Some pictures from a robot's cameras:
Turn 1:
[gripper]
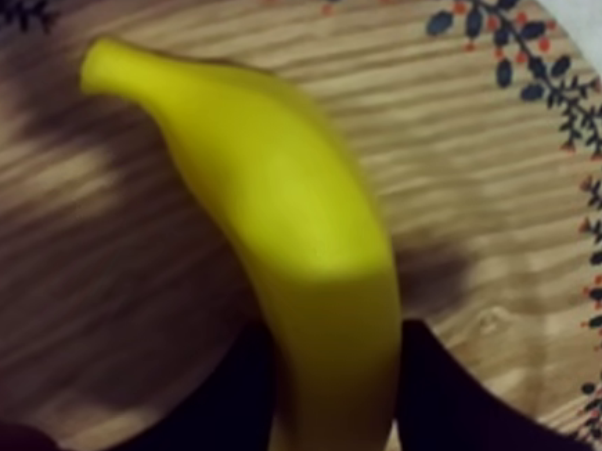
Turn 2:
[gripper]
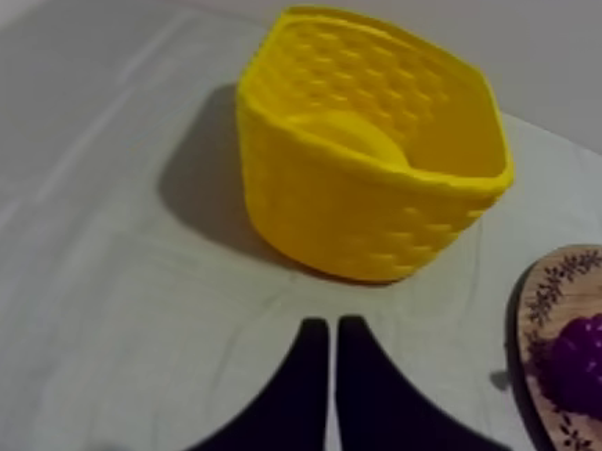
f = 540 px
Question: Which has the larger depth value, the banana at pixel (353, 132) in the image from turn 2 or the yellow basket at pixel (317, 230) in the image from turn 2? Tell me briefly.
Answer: My answer is the banana.

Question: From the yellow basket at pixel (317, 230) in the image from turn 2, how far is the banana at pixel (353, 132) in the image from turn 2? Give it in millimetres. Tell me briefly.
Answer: Just about 203 millimetres.

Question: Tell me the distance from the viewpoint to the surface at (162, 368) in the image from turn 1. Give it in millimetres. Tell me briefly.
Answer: The depth is 147 millimetres.

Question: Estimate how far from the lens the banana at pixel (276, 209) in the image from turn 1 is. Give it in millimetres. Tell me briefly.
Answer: Looks like 110 millimetres.

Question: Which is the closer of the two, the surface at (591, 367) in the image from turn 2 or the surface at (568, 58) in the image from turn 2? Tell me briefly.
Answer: That would be the surface at (591, 367) in the image from turn 2.

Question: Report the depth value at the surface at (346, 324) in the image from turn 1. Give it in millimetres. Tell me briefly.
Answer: 115 millimetres.

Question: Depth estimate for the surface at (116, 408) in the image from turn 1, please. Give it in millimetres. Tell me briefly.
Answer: Roughly 148 millimetres from the viewpoint.

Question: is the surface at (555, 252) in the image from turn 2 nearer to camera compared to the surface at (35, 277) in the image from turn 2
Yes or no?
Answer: No.

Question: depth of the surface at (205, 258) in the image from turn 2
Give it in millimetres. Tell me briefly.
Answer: The surface at (205, 258) in the image from turn 2 sits about 374 millimetres away.

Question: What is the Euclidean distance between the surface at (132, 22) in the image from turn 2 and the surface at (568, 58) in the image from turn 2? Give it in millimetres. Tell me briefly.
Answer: Around 554 millimetres, point to point.

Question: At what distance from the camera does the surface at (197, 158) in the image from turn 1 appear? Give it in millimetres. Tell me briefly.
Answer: About 113 millimetres.

